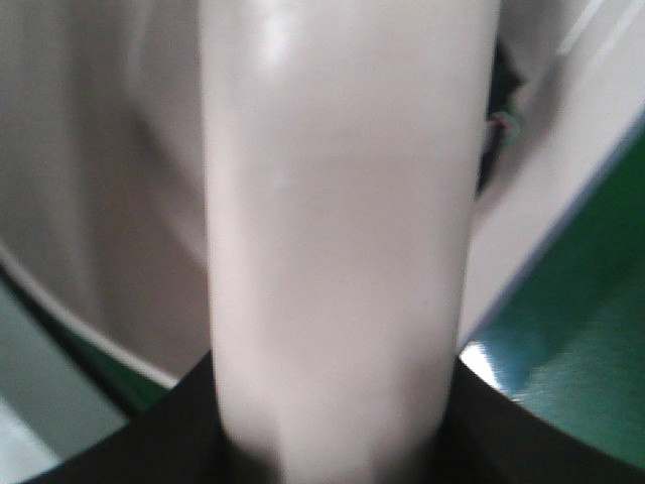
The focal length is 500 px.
Kindly provide the distance between the spot at pixel 208,370 and the spot at pixel 494,123. Report lengths in mm.
About 117 mm, straight-line.
the depth at the spot at pixel 431,379 (mm)?
I'd say 82 mm.
Is the spot at pixel 494,123 at a shallower depth than the spot at pixel 475,33?
No.
how far away is the spot at pixel 42,105 from the camera in this shot
Report lengths in mm.
Around 156 mm.
